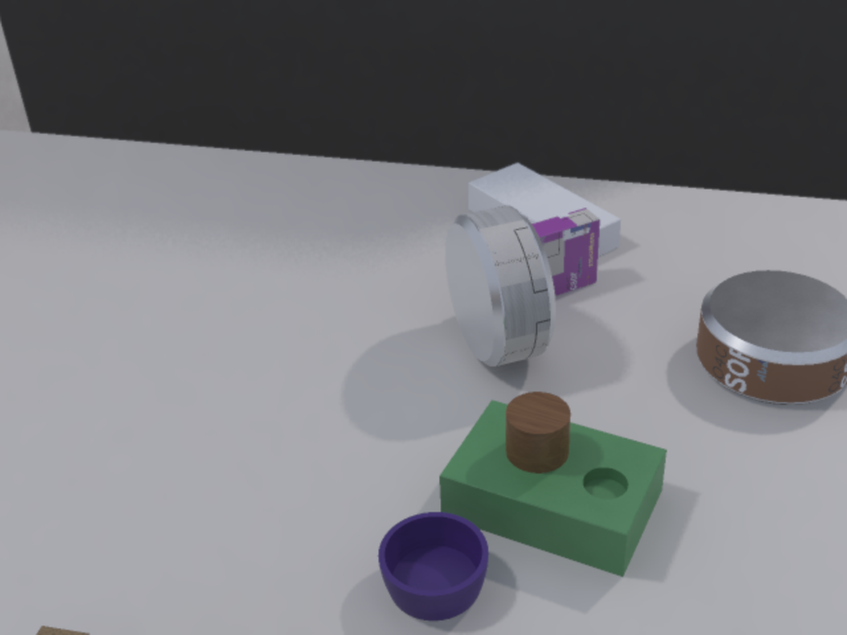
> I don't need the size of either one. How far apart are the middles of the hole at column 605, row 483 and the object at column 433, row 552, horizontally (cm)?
8.5cm
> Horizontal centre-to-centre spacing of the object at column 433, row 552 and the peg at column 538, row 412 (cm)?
7.4cm
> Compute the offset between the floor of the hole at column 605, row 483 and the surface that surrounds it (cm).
0.7cm
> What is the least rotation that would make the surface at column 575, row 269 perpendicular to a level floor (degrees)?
0 degrees
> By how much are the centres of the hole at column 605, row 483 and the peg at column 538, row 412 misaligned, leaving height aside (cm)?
3.7cm
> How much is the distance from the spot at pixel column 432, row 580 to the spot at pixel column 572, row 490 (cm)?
7.5cm
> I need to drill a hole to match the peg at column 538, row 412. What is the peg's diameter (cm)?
3.0cm
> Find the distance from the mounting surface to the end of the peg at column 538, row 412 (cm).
2.4cm
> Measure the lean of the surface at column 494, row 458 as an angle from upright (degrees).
90 degrees
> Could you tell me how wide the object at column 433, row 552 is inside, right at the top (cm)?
4.3cm
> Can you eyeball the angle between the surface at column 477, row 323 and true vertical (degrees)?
0 degrees
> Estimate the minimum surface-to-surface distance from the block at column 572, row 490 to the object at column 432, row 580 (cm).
1.4cm
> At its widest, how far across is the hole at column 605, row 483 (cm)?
2.1cm
